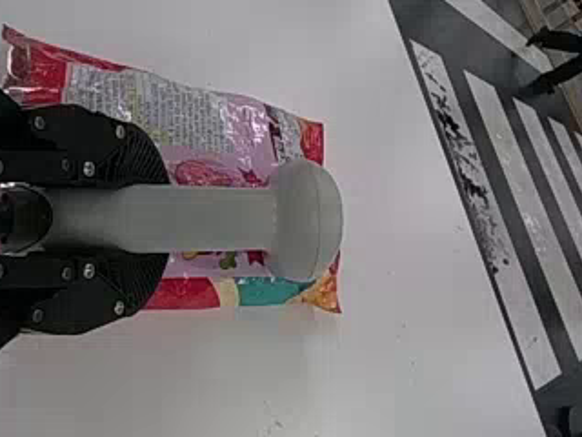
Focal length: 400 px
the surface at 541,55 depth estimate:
5.4 m.
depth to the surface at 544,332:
2.3 m.
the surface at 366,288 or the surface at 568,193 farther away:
The surface at 568,193.
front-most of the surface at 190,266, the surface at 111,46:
The surface at 190,266.
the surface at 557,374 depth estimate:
2.2 m.
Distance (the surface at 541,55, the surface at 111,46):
6.6 m.
